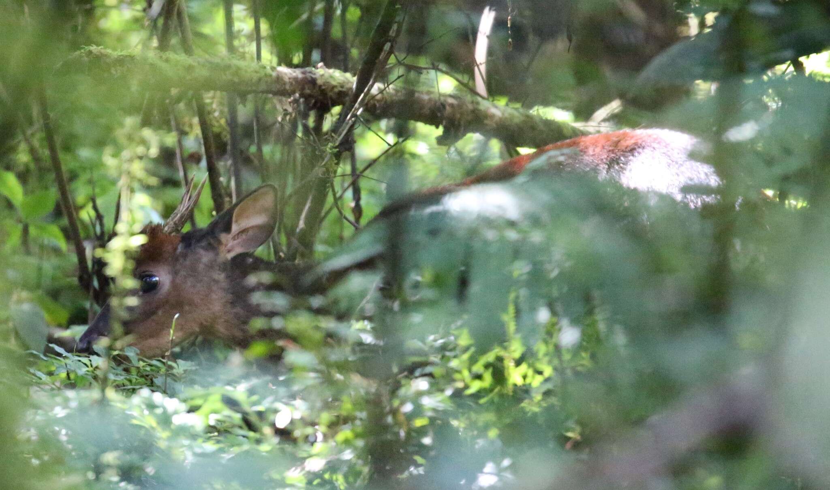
1. How far away from the viewer does the red brocket deer sit, in cm? Format: JSON
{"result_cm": 148.6}
2. Tell me the distance from the viewpoint to the surface at (827, 7). Use cm. Format: JSON
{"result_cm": 82.9}
3. Tell me how far into the scene the mossy tree branch sits, measured from the camera. Use cm. Format: JSON
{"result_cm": 141.3}
4. I need to know: is the thin bare twig seen at (65, 193) over 260 centimetres from the camera? Format: JSON
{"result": false}
